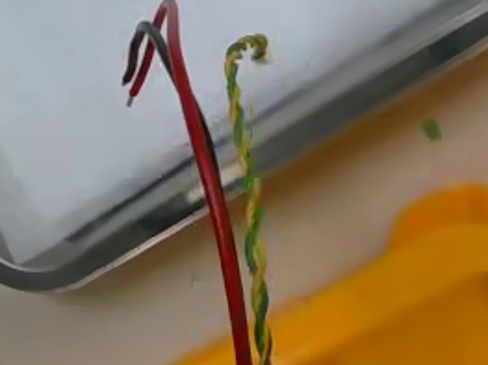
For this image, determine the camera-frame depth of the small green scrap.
It's about 26.2 cm away.
